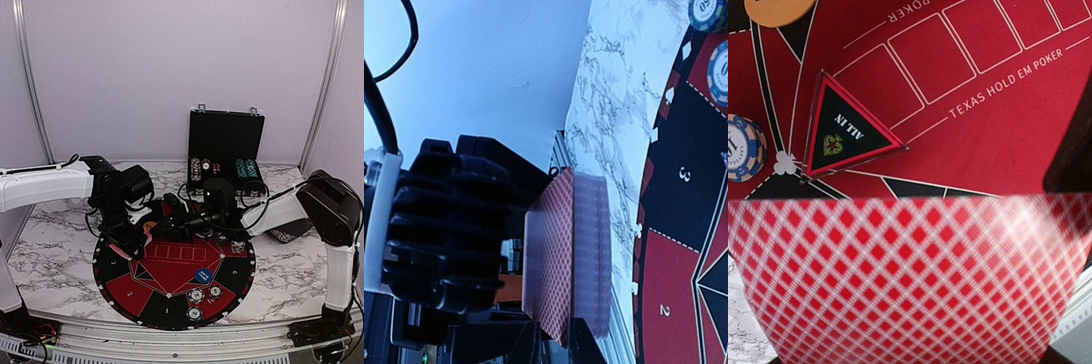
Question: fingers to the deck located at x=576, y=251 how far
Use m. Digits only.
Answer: 0.029

